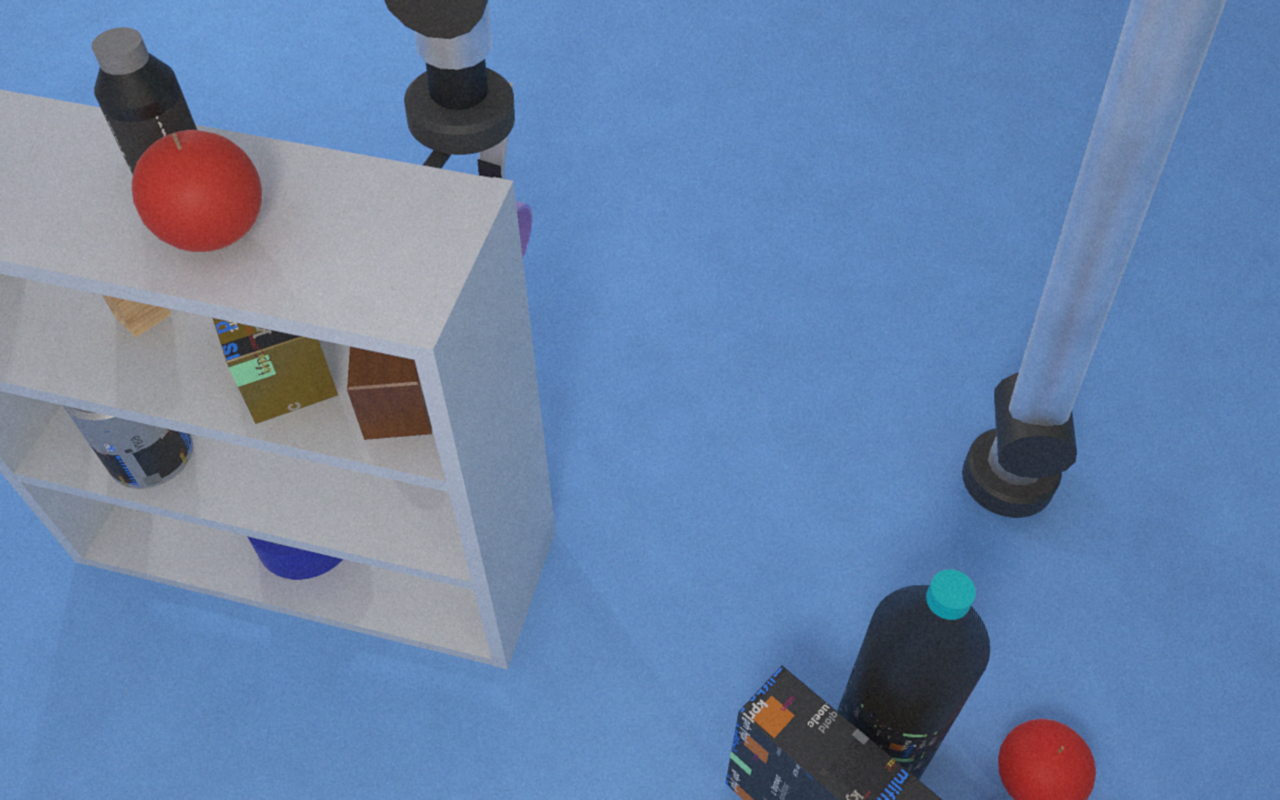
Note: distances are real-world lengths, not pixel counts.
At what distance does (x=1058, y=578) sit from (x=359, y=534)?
0.68 metres

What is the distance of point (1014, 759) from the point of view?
0.95m

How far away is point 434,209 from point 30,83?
3.737 ft

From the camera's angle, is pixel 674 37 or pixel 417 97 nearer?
pixel 417 97

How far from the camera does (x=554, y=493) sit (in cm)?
117.9

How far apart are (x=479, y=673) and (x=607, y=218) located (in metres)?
0.61

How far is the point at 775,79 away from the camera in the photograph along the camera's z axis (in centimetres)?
158.6

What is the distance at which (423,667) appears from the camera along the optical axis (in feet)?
3.49

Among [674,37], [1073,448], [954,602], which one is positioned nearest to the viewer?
[954,602]

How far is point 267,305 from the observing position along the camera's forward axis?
2.309 ft

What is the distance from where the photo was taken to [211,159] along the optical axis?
2.249 feet

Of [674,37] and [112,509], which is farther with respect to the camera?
[674,37]

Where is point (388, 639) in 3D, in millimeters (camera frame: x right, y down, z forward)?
(-240, 229, 1081)

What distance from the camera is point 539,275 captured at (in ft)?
4.47

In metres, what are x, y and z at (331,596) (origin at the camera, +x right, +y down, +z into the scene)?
(-0.298, 0.190, 1.093)

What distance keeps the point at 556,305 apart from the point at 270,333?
1.865ft

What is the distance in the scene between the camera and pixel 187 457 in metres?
0.99
